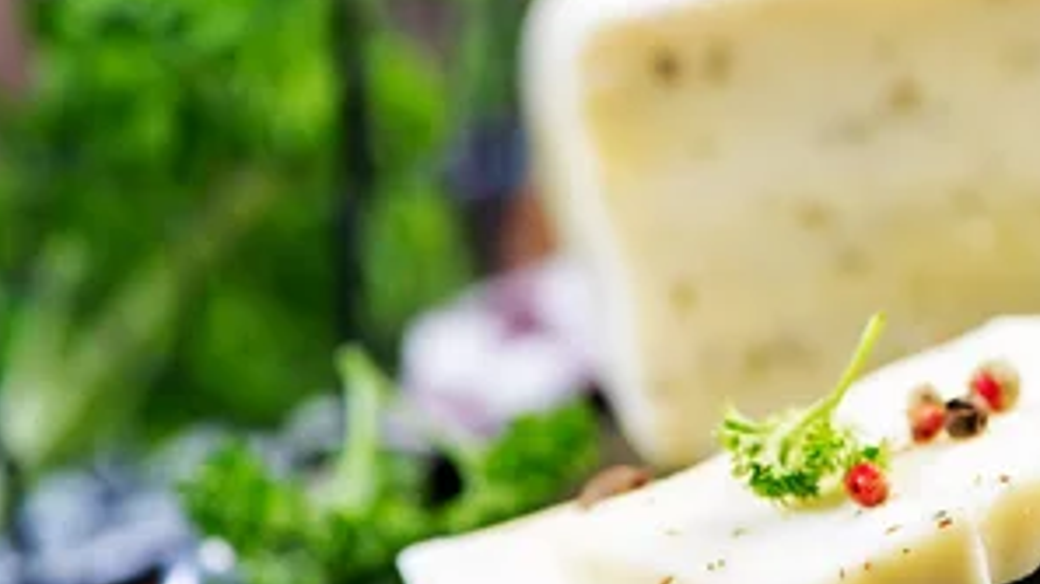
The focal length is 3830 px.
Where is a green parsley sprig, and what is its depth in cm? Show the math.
Location: (376, 494)
Opposite edges: (201, 533), (593, 442)
Apparent size = √((593 - 201)² + (533 - 442)²) = 402 px
Real size ≈ 5.2 cm
Depth = focal length · real size / apparent size = 3830 · 5.2 / 402 = 49.5 cm
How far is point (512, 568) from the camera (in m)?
0.443
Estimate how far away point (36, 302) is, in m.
0.639
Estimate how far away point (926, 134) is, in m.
0.515
